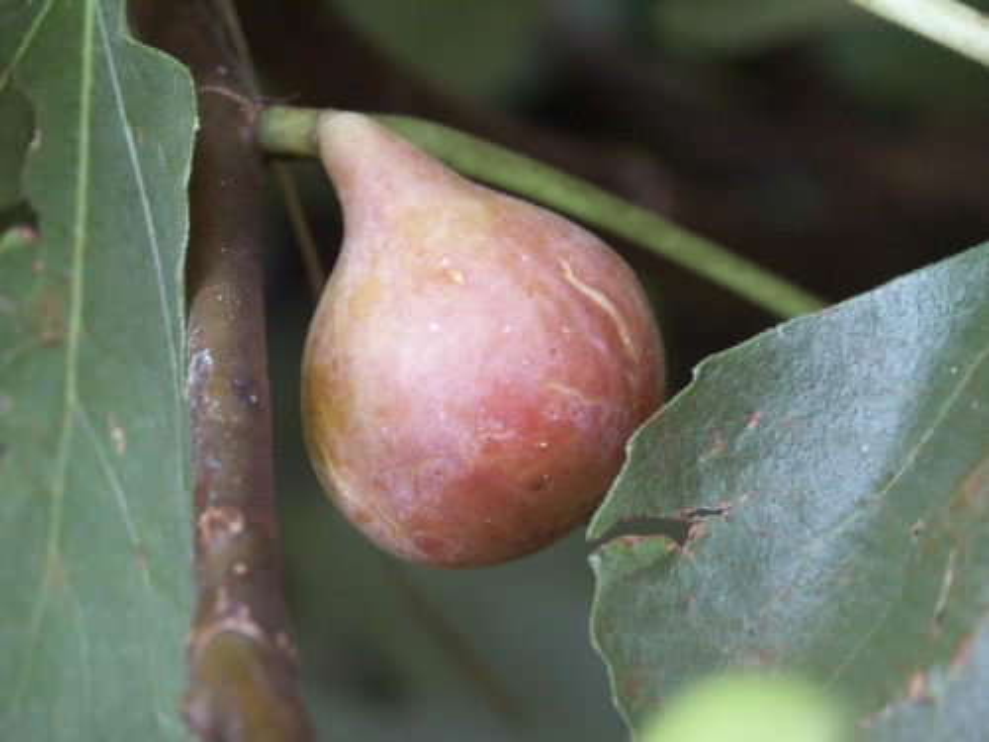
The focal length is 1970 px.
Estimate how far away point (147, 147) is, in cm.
23.0
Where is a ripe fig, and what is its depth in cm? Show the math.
Location: (465, 359)
Edge pixels: (366, 117), (529, 553)
Apparent size = sqrt((529 - 366)^2 + (553 - 117)^2) = 465 px
Actual size: about 5.3 cm
Distance from the camera = focal length * actual size / apparent size = 1970 * 5.3 / 465 = 22.5 cm
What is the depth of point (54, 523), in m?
0.219
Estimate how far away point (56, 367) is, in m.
0.222
